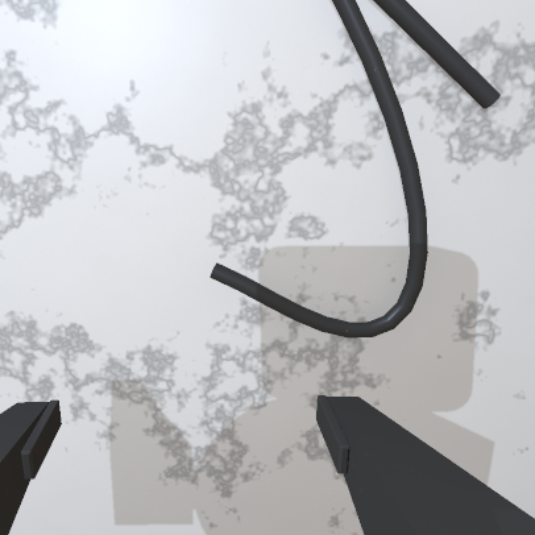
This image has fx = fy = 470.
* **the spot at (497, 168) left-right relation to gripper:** right
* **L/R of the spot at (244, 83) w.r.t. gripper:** right
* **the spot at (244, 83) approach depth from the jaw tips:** 0.053 meters
